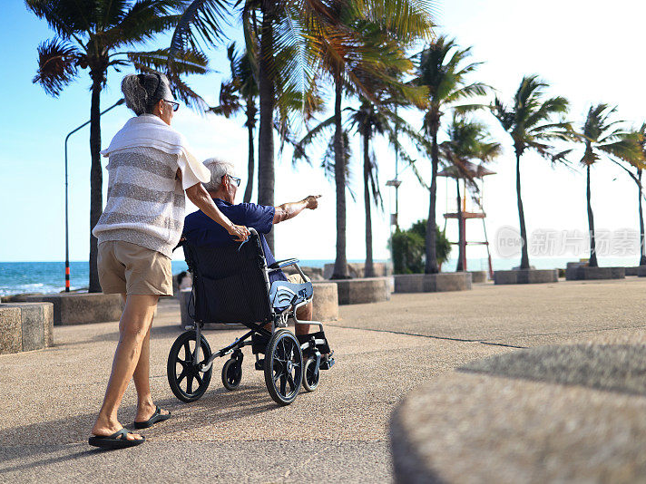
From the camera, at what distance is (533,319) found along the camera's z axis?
7.43m

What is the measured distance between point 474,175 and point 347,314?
19.4m

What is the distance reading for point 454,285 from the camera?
19.6m

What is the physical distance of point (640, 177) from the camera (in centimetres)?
3145

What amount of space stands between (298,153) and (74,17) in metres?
10.9

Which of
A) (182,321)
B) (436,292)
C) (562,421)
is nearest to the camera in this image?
(562,421)

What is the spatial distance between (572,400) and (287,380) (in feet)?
9.14

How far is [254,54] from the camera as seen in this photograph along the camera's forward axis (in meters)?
10.1

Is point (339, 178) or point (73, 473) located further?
point (339, 178)

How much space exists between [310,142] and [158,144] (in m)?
18.5

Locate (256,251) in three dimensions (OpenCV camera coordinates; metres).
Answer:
(-0.41, 0.06, 3.43)

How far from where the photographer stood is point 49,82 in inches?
475

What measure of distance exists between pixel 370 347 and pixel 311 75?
5.29 metres

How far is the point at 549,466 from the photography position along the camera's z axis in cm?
66

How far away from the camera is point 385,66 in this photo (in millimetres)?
11926

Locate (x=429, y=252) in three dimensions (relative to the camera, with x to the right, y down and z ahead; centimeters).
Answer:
(402, 39, 2098)

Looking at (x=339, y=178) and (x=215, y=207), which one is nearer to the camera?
(x=215, y=207)

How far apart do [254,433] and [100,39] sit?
1092 centimetres

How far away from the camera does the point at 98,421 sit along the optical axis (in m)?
2.64

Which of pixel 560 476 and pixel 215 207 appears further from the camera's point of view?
pixel 215 207

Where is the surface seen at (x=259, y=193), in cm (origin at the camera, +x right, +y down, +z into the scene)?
(-108, -83, 957)

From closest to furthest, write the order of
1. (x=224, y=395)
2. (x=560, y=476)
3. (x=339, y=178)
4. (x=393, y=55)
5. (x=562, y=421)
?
(x=560, y=476)
(x=562, y=421)
(x=224, y=395)
(x=393, y=55)
(x=339, y=178)

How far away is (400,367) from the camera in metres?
4.32
